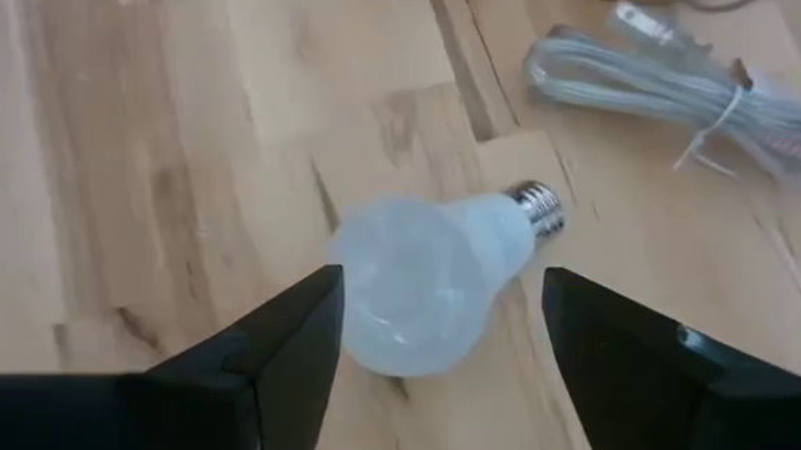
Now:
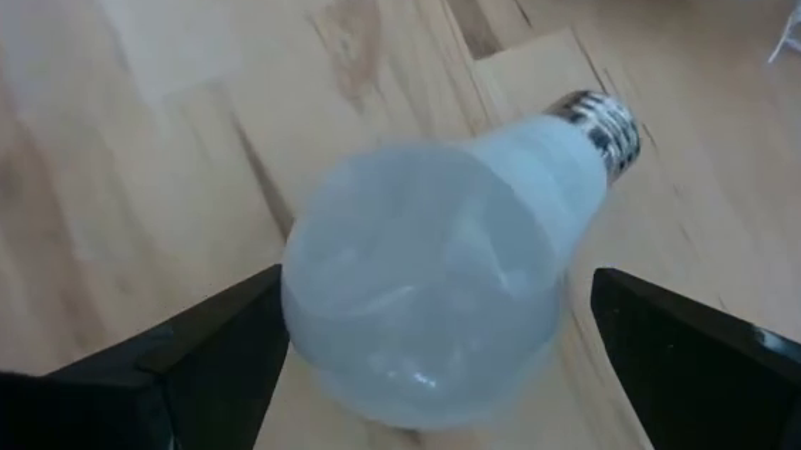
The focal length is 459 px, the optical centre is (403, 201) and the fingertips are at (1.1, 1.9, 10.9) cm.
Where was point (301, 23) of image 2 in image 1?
[365, 106]
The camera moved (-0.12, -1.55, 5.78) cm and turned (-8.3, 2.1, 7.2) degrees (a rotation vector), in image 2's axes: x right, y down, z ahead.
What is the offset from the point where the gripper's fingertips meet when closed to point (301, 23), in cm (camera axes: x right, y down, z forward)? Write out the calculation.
Same point in image 1: (365, 106)
Lens distortion: small
With the camera's turn undone = (365, 106) rotated by (8.3, -2.1, -7.2) degrees = (330, 41)
Disparity in x = 330 − 301 = 29 px
Pixels from centre = 330 − 403 = -73 px
Depth = (focal length × move right − pixels from centre × move ahead) / disparity = (459 × (-0.12) − (-73) × 5.78) / 29 = (-55.08 − (-421.94)) / 29 = 366.86 / 29 = 12.7 cm
Right of the camera = (x − centre x) × depth / focal length = (301 − 403) × 12.7 / 459 = -2.8 cm
Down from the camera = (y − centre y) × depth / focal length = (23 − 201) × 12.7 / 459 = -4.9 cm
Offset = (right, down, depth) − fingertips = (-2.8, -4.9, 12.7) − (1.1, 1.9, 10.9) = (-3.9, -6.8, 1.8) cm
Would the fingertips close on that exact spot? no
